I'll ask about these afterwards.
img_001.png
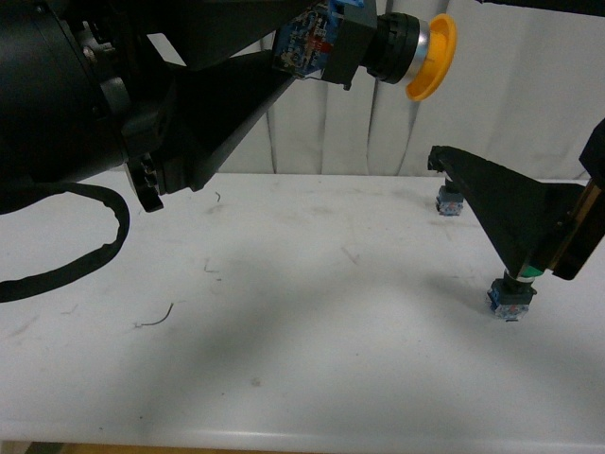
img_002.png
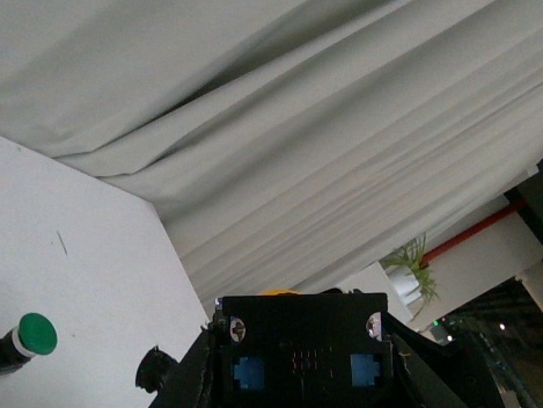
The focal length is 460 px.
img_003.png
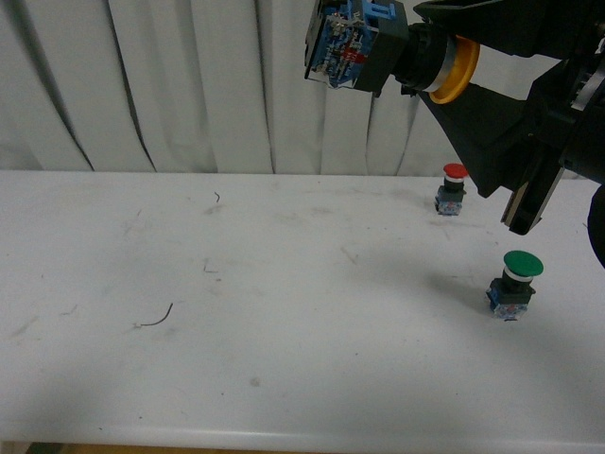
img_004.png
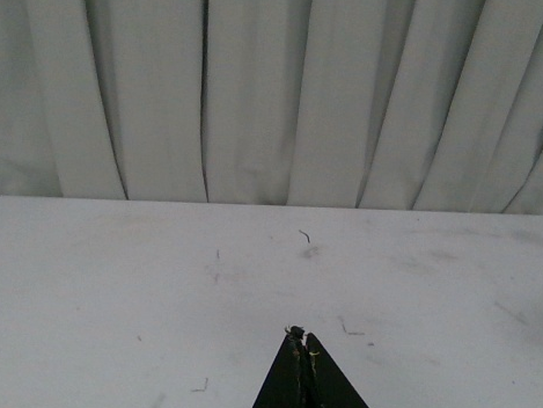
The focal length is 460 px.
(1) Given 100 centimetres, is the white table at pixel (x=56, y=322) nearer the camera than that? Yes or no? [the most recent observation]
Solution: yes
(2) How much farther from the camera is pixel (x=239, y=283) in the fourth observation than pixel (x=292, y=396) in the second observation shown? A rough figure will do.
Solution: 45 centimetres
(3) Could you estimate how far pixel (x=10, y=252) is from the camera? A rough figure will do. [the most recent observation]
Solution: 56 centimetres
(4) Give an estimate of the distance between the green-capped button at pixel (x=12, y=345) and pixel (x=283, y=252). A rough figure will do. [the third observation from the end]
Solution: 95 centimetres
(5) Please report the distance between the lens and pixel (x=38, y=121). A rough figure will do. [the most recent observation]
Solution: 63 centimetres
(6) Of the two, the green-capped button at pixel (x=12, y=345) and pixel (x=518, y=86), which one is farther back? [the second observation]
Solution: pixel (x=518, y=86)
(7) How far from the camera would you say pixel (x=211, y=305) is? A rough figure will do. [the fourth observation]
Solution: 50 centimetres
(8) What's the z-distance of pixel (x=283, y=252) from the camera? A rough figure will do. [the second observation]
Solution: 127 centimetres
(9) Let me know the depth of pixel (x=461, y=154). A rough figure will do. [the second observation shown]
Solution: 132 centimetres
